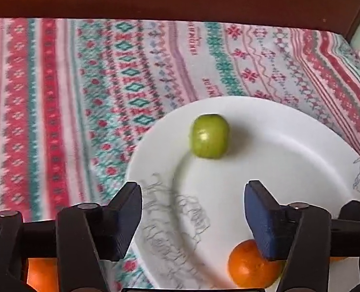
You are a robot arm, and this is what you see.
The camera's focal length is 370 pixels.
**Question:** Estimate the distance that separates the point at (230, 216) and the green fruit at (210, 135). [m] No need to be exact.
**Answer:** 0.06

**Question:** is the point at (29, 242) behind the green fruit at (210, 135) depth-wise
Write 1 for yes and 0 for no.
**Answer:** 0

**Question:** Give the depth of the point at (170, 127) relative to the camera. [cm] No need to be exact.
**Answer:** 27

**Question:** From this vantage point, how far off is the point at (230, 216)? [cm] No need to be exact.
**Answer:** 24

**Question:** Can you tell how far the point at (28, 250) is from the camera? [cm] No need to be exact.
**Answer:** 9

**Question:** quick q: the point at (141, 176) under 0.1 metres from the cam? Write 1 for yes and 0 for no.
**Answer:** 0

